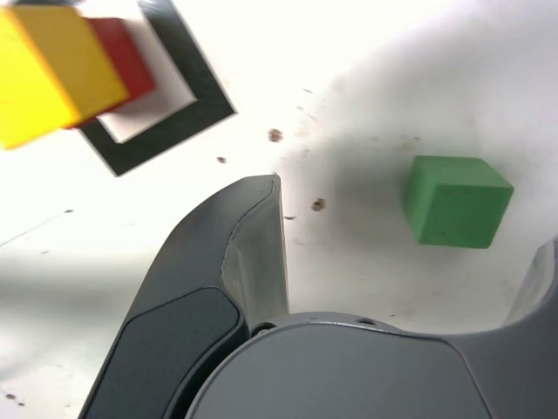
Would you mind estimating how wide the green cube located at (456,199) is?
5.9 cm

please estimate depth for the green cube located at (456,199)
17.8 cm

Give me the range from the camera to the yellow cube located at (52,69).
12.3 cm

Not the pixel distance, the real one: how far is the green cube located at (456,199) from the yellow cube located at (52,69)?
19.0 cm

